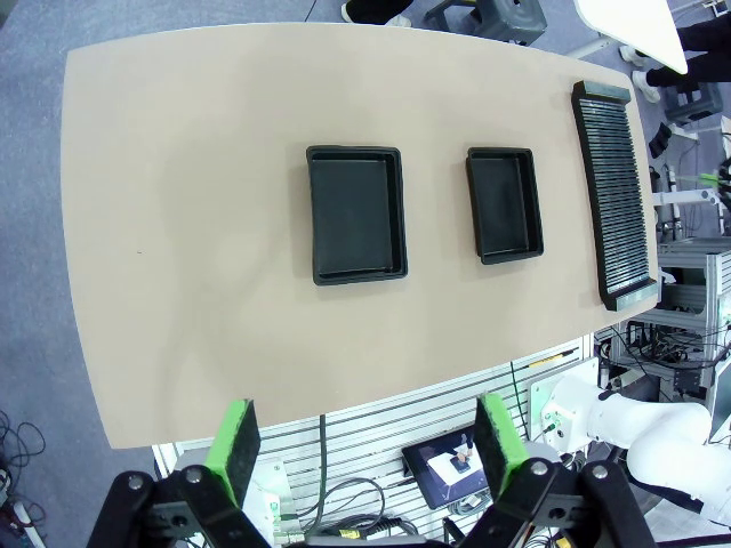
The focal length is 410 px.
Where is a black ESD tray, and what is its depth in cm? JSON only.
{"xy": [356, 185], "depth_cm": 58.7}
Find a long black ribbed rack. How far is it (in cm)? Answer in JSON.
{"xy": [620, 233], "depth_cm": 76.1}
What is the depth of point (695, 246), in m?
1.690
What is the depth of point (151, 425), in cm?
50.8
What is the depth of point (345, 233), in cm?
58.5
